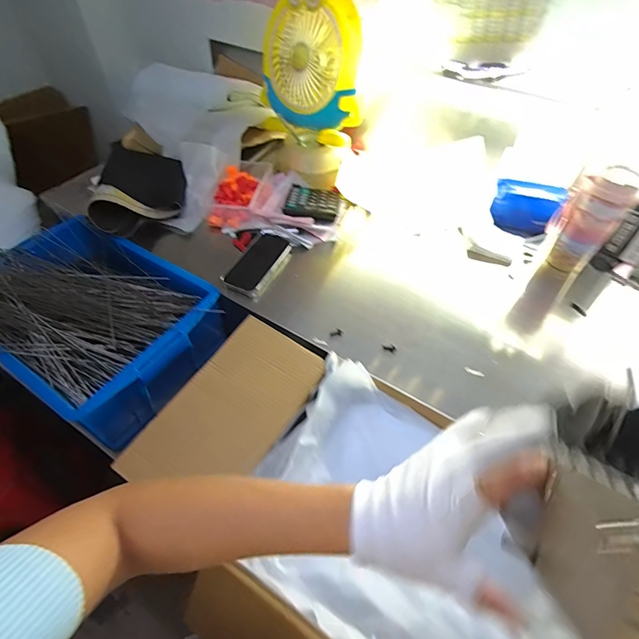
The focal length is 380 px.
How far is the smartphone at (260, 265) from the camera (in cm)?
71.6
